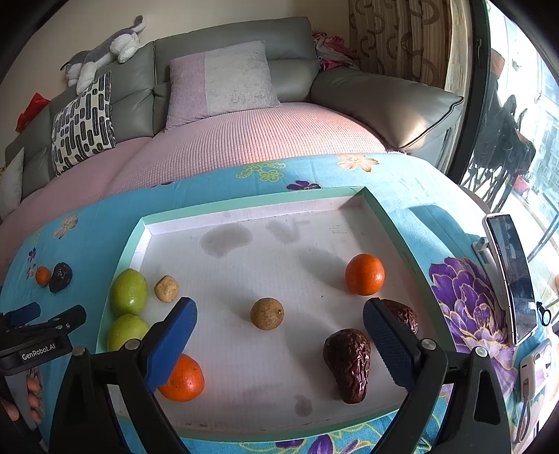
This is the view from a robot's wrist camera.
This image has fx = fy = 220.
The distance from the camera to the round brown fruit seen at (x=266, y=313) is 6 in.
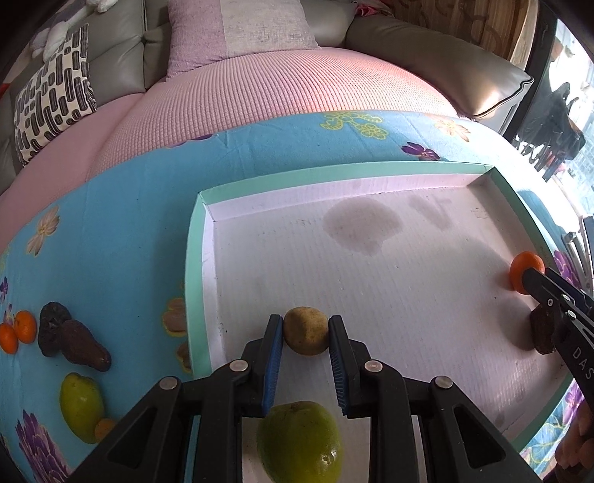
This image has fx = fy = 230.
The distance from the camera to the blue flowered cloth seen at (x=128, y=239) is 6 in.
